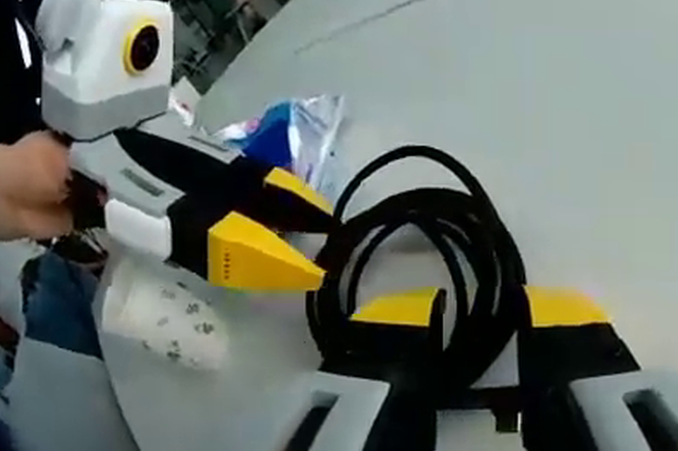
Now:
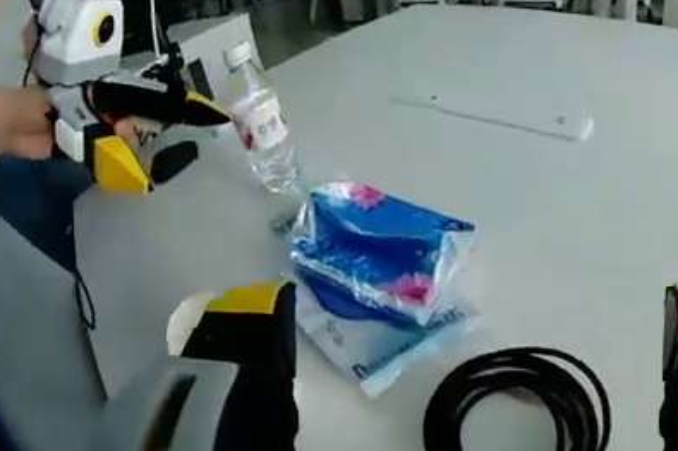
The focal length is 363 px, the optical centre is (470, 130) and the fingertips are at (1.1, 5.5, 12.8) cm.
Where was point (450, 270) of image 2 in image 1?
[321, 140]
